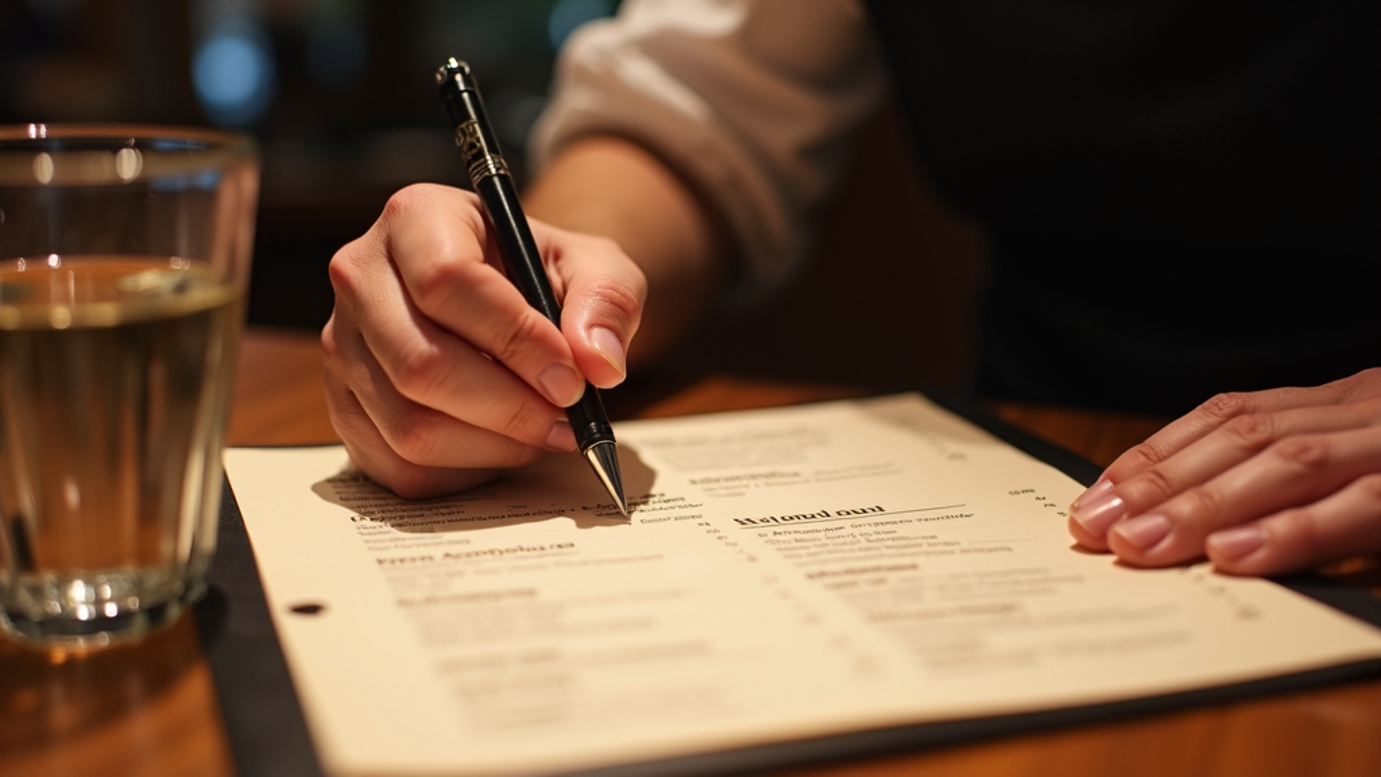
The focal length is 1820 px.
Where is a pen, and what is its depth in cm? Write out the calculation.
Pixel: (523, 254)
Endpoints: (449, 62), (627, 514)
Size in the image = sqrt((627 - 449)**2 + (514 - 62)**2) = 486 px
Actual size ~ 13.3 cm
Distance from the camera = focal length * actual size / size in the image = 1820 * 13.3 / 486 = 49.8 cm
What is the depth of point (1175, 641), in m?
0.406
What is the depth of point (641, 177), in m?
0.704
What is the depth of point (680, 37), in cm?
72.7
